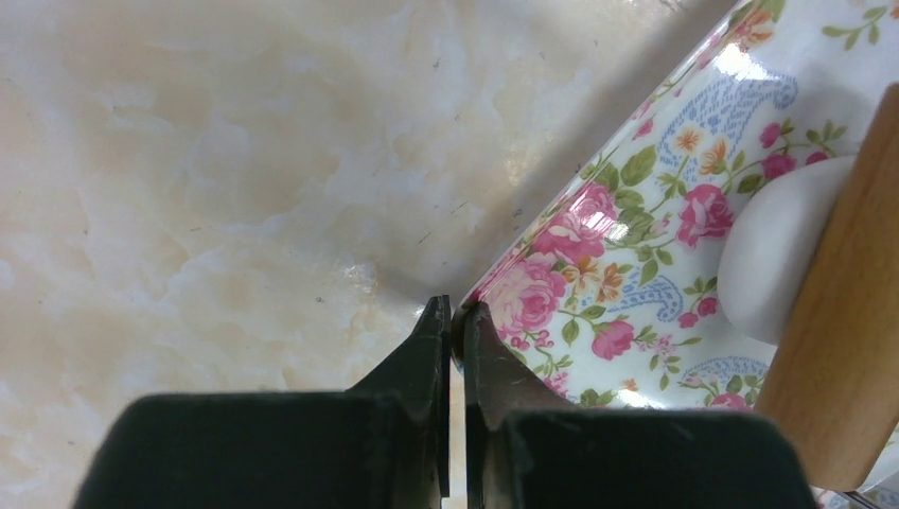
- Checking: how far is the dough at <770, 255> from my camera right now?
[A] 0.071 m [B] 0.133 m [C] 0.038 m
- [B]
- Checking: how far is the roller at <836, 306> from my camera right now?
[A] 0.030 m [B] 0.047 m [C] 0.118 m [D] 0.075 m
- [C]
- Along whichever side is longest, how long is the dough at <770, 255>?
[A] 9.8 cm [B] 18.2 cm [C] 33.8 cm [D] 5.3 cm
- [D]
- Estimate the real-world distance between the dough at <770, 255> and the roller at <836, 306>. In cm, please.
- 2.1 cm
